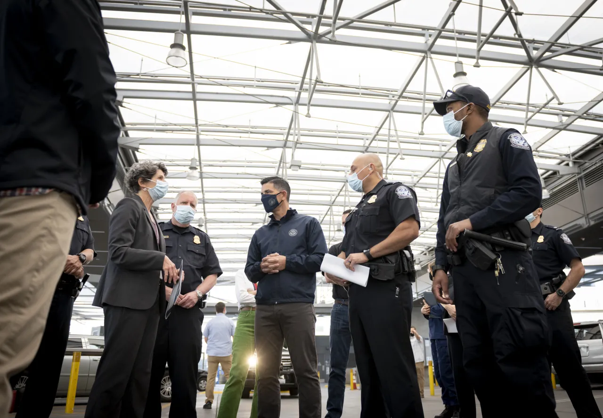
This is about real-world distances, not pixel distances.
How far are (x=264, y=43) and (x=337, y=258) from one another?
292 inches

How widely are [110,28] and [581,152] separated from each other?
41.3 feet

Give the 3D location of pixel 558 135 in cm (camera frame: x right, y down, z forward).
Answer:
(691, -199, 1241)

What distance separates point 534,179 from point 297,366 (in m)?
1.95

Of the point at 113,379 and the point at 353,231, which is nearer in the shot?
the point at 113,379

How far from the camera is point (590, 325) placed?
9.59m

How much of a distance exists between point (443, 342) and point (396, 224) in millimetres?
3183

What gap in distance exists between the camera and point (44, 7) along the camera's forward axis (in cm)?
132

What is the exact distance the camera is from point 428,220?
18.7 m

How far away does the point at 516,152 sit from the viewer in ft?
7.88

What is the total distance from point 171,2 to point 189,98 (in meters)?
2.73

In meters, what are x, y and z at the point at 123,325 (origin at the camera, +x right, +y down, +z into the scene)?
(-1.04, 0.68, 2.68)

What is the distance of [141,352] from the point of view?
2777 mm

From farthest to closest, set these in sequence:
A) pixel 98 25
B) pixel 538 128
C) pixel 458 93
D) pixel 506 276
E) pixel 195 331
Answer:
pixel 538 128, pixel 195 331, pixel 458 93, pixel 506 276, pixel 98 25

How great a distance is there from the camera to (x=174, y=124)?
472 inches

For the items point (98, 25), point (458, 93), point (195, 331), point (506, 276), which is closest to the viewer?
point (98, 25)

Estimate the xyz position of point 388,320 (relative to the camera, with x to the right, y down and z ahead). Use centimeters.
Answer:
(51, 65, 269)

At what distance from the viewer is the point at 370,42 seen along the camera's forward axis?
358 inches

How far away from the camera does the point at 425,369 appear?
84.2 ft

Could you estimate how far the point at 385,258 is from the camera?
288cm

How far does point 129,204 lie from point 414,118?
9.93m

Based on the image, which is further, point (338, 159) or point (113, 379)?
point (338, 159)

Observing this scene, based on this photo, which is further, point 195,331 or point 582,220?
point 582,220
